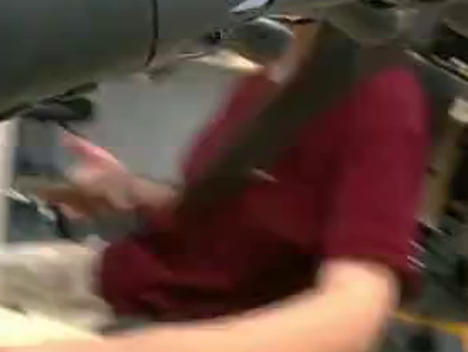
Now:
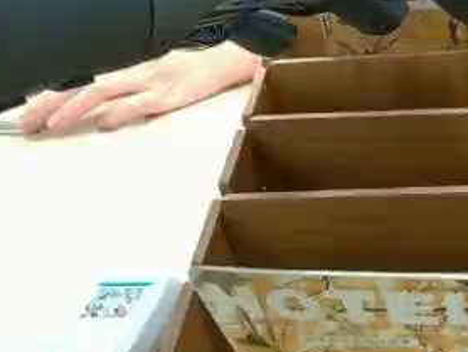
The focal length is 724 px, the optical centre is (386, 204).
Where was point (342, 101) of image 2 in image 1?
out of view
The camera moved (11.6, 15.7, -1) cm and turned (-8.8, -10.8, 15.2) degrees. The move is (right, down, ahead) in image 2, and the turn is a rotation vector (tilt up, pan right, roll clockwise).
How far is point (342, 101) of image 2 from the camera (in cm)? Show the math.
Same point in image 1: out of view, so can't triangulate
Depth ≈ 19.4 cm
